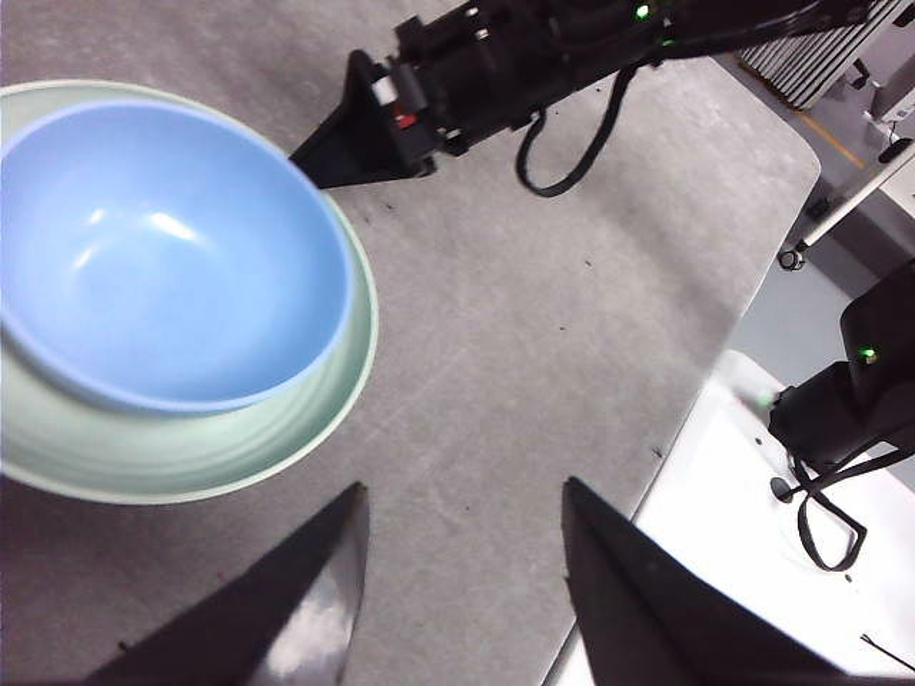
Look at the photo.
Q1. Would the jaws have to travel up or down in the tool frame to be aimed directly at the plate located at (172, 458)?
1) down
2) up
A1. 1

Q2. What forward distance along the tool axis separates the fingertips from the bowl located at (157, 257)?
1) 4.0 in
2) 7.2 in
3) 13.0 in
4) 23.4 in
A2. 2

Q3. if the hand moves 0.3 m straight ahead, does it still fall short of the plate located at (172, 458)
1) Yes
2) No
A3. 2

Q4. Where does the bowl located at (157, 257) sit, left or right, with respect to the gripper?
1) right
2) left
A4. 2

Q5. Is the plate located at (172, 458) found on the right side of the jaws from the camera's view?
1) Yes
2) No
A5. 2

